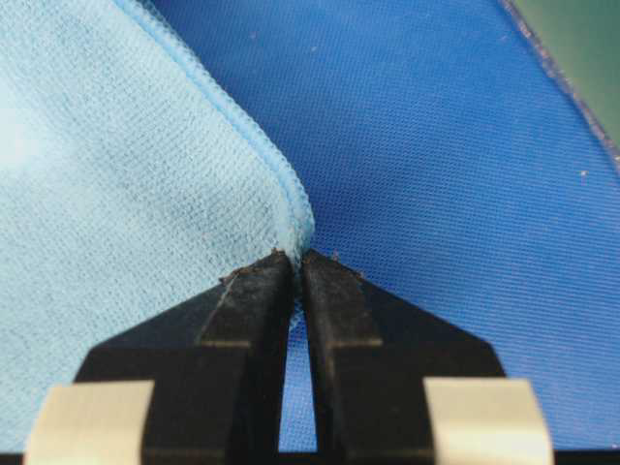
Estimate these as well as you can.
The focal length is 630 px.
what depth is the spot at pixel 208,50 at 19.1 centimeters
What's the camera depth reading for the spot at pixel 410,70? 19.1 centimeters
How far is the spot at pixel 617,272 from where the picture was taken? 18.7 centimeters
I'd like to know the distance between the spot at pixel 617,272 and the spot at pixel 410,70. 8.6 centimeters
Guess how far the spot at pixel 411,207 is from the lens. 18.7 centimeters
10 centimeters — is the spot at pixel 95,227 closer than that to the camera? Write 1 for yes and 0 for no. 0
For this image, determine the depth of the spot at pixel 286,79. 19.0 centimeters
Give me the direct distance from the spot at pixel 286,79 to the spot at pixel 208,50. 2.5 centimeters
